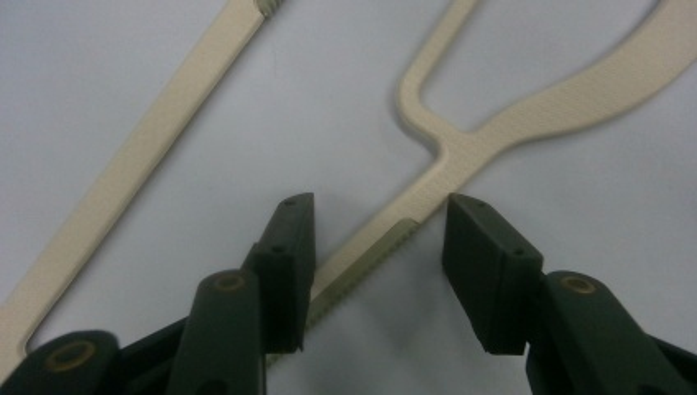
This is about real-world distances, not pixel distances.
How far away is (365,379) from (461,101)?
0.291 feet

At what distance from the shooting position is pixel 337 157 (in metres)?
0.11

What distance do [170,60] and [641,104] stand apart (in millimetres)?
145

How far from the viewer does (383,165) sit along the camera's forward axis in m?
0.11

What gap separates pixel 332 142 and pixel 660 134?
9.9 centimetres

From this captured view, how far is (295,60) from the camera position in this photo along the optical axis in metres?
0.11

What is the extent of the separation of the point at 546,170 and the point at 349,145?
0.197ft

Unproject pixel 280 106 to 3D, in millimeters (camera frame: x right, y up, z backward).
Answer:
(-20, 28, -109)

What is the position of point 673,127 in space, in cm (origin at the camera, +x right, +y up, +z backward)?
(9.8, 2.2, -10.7)

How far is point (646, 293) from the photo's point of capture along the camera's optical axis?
0.11 metres

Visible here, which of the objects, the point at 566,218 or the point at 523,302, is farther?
the point at 566,218

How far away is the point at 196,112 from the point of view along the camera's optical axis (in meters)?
0.11

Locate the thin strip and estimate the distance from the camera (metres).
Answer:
(387,242), 0.106 metres

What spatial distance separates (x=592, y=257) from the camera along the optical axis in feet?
0.35

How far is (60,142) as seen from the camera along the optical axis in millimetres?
110

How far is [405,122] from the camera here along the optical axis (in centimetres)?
10.8

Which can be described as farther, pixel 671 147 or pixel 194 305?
pixel 671 147

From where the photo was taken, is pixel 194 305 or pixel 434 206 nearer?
pixel 194 305
